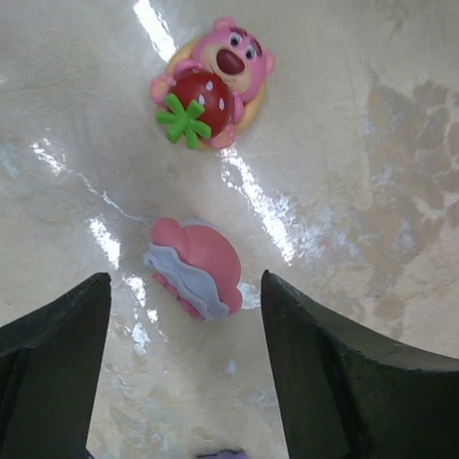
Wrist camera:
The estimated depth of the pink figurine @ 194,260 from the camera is 0.165 metres.
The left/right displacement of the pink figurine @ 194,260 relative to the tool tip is 0.004 metres to the right.
